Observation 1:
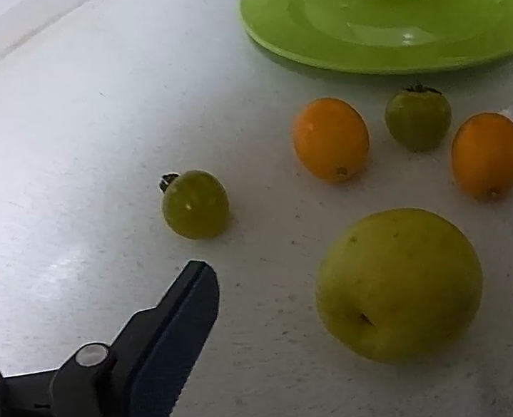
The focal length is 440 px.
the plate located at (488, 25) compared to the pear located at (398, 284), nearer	the pear
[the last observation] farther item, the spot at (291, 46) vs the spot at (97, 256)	the spot at (291, 46)
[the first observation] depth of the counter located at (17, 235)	0.223 meters
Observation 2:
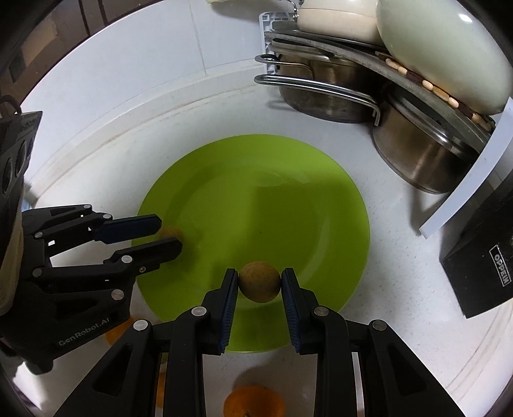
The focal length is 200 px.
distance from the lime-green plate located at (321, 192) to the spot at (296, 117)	0.158 meters
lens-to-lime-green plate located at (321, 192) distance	0.180 meters
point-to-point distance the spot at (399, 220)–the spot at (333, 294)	0.116 meters
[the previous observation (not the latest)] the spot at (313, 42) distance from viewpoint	0.239 meters
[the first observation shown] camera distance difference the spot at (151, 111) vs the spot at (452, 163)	0.097 meters
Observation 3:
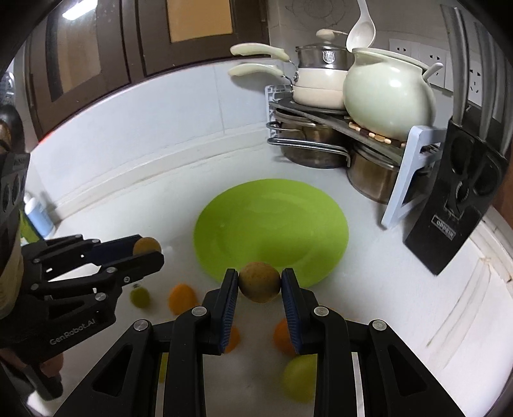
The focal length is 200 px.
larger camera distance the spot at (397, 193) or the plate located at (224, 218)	the plate located at (224, 218)
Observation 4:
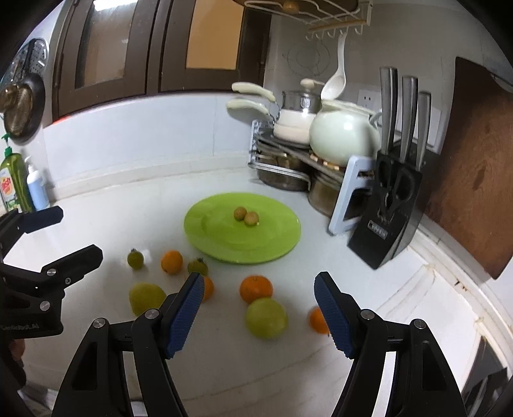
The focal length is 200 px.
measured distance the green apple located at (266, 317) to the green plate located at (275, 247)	0.150 meters
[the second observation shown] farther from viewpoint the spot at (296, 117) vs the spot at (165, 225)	the spot at (296, 117)
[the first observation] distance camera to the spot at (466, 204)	0.165 meters
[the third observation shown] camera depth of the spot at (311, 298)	0.086 meters
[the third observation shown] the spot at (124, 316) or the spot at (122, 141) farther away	the spot at (122, 141)
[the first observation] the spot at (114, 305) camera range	0.181 meters
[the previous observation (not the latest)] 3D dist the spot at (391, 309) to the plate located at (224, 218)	0.270 meters
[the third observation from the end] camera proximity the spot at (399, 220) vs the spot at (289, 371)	the spot at (289, 371)
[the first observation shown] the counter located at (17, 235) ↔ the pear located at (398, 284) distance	0.208 meters
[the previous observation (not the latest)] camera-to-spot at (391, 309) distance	0.181 meters
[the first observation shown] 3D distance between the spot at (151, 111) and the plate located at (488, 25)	0.214 meters
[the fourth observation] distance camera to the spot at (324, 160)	0.377 meters
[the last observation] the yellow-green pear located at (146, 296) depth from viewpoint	0.183 meters
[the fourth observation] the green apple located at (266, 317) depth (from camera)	0.187 meters
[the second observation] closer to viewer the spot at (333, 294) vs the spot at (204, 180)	the spot at (333, 294)
